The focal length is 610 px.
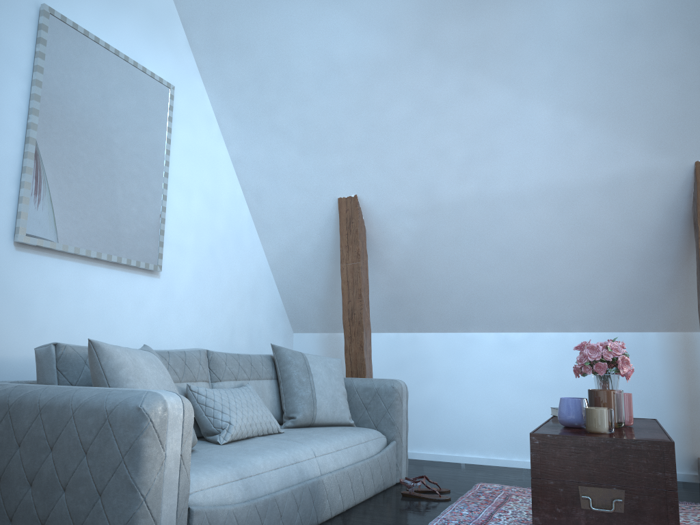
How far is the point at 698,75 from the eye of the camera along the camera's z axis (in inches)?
126

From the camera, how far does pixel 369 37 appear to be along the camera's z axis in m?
3.64

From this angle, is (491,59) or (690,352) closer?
(491,59)

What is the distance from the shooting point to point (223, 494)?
2094 millimetres

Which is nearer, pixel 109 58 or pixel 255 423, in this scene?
pixel 255 423

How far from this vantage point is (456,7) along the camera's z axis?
11.2 feet

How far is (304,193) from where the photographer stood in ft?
14.4

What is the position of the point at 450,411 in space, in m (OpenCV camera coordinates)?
(0.75, 1.11, 4.54)

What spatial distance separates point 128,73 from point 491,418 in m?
3.33

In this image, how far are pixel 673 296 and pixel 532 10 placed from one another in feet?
6.63

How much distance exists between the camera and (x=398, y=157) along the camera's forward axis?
400 centimetres

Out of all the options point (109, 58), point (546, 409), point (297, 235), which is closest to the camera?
point (109, 58)

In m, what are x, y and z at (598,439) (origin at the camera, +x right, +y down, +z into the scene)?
(0.79, 0.56, 1.92)

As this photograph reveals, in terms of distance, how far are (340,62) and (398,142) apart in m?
0.62

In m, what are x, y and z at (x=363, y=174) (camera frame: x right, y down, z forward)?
(0.09, -0.60, 4.15)

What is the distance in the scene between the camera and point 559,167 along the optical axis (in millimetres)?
3694

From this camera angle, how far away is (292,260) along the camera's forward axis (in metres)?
4.75

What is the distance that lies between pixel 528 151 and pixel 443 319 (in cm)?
147

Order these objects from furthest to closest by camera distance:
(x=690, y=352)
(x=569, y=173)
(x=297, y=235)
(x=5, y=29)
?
(x=297, y=235)
(x=690, y=352)
(x=569, y=173)
(x=5, y=29)

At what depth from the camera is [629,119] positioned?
3.42 metres

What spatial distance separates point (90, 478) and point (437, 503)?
194cm

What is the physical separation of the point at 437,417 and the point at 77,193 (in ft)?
9.68

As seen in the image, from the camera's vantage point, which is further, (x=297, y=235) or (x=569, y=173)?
(x=297, y=235)
